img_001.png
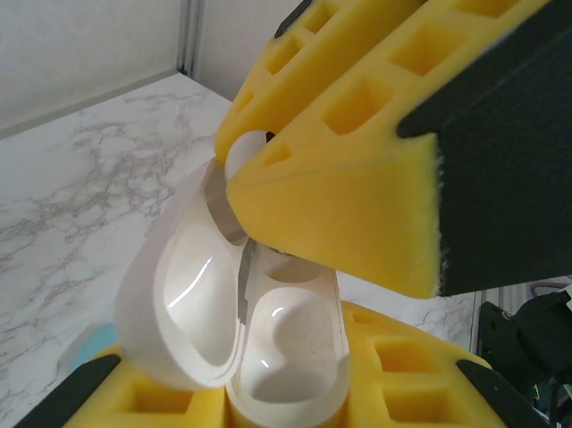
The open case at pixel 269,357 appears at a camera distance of 2.5 inches.
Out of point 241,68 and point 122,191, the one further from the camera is point 241,68.
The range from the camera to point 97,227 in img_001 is 17.1 inches.
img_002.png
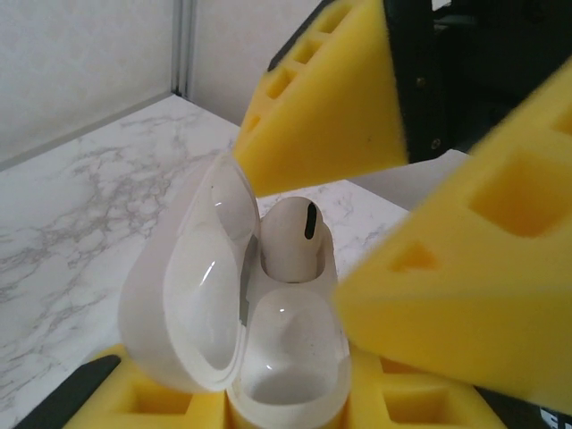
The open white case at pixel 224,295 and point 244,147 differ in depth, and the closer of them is the open white case at pixel 224,295.
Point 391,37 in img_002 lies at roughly 3.7 inches from the camera.
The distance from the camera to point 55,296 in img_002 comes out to 15.3 inches.
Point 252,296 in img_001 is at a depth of 2.8 inches.
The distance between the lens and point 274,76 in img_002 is 4.1 inches.
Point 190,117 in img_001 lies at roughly 25.7 inches from the camera.
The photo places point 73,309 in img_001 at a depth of 14.2 inches.
